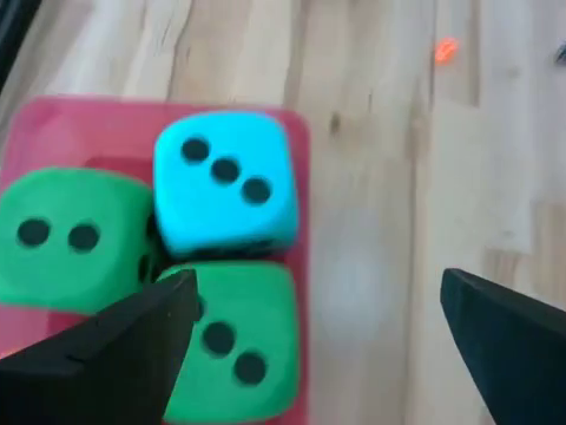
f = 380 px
**i need the depth for the surface at (57, 65)
Report lengths in meters. Use a full sentence.**
Relative to the camera, the surface at (57, 65) sits at a depth of 0.326 meters.

**Checking: how far is the surface at (93, 154) from my camera right now? Report lengths in meters. Use a full sentence.**
The camera sees the surface at (93, 154) at a depth of 0.285 meters.

**If you measured from the camera, how much farther would the surface at (399, 180) be than the surface at (429, 384)? Report lengths in meters. Use a full sentence.**
In this image, the surface at (399, 180) is behind the surface at (429, 384) by roughly 0.046 meters.

**Give the depth of the surface at (106, 165) relative to the camera. Report lengths in meters. Use a full sentence.**
By my estimate, the surface at (106, 165) is 0.298 meters from the camera.

**Taking depth into account, what's the distance between the surface at (399, 180) and the surface at (106, 165)? Report lengths in meters. Use a full sentence.**
The straight-line distance between the surface at (399, 180) and the surface at (106, 165) is 0.234 meters.

